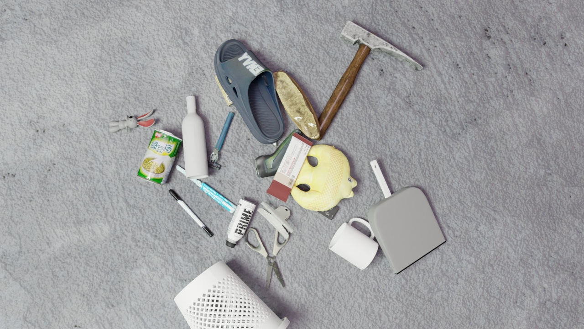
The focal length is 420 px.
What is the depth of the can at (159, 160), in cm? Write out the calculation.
Edges: (169, 132), (150, 181)
True size across the view ≈ 12.4 cm
Apparent size = √((169 - 150)² + (181 - 132)²) = 53 px
Distance = focal length × true size / apparent size = 420 × 12.4 / 53 = 98.3 cm
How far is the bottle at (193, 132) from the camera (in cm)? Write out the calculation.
Edges: (189, 95), (197, 179)
True size across the view ≈ 19.8 cm
Apparent size = √((197 - 189)² + (179 - 95)²) = 84 px
Distance = focal length × true size / apparent size = 420 × 19.8 / 84 = 99.0 cm
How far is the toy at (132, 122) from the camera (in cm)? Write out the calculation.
Edges: (109, 129), (154, 118)
True size across the view ≈ 11.1 cm
Apparent size = √((154 - 109)² + (129 - 118)²) = 46 px
Distance = focal length × true size / apparent size = 420 × 11.1 / 46 = 101.3 cm
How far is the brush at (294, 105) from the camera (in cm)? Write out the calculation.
Edges: (278, 71), (316, 139)
True size across the view ≈ 18.7 cm
Apparent size = √((316 - 278)² + (139 - 71)²) = 78 px
Distance = focal length × true size / apparent size = 420 × 18.7 / 78 = 100.7 cm
